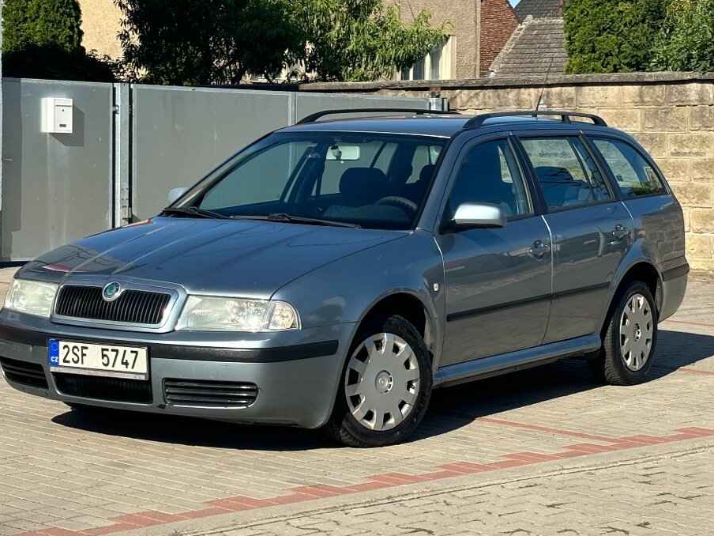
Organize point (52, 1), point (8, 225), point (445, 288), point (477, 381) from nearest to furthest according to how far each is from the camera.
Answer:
point (445, 288)
point (477, 381)
point (8, 225)
point (52, 1)

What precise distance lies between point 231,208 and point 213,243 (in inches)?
35.7

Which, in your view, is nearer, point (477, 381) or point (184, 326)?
point (184, 326)

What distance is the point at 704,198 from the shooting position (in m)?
17.1

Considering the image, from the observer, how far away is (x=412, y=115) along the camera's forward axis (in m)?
9.58

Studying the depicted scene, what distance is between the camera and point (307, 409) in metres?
7.01

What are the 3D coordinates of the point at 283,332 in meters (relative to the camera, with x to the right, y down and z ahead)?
(-0.34, 0.30, 6.85)

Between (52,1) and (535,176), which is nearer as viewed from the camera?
(535,176)

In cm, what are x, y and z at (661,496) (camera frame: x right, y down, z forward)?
(134, 100, 650)

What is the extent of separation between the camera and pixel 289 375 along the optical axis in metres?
6.87

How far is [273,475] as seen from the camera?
6.73 meters

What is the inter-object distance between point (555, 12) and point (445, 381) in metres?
64.4

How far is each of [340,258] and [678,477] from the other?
191cm

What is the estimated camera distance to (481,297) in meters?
8.09

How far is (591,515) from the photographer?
6.11 metres

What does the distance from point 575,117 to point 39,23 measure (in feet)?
56.3

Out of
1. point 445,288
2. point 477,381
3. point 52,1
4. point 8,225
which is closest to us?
point 445,288

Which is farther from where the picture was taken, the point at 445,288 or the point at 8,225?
the point at 8,225

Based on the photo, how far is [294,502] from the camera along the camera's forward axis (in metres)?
6.16

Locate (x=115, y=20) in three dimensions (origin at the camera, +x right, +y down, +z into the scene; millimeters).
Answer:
(-5134, -5270, 31715)

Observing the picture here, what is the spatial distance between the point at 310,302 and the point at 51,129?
10793 millimetres

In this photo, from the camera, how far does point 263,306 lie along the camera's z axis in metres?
6.86

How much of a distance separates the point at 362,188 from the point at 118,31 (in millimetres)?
24217
